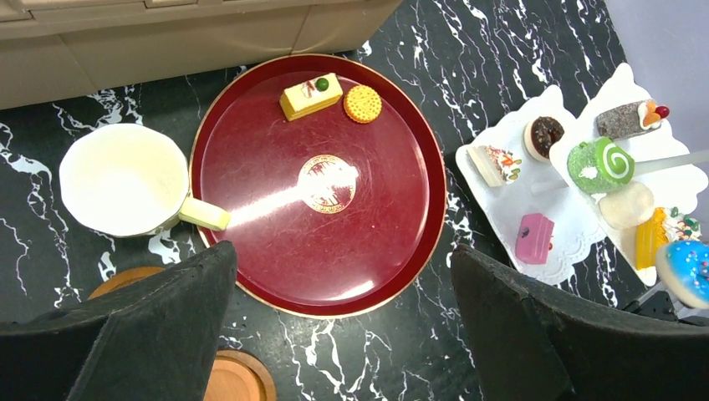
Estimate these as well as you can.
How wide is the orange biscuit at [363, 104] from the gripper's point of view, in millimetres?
48
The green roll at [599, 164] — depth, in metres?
0.368
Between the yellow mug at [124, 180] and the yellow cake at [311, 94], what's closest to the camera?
yellow mug
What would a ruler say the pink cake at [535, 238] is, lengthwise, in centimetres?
7.4
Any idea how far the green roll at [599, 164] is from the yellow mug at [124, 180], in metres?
0.435
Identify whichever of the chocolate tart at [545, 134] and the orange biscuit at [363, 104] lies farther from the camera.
chocolate tart
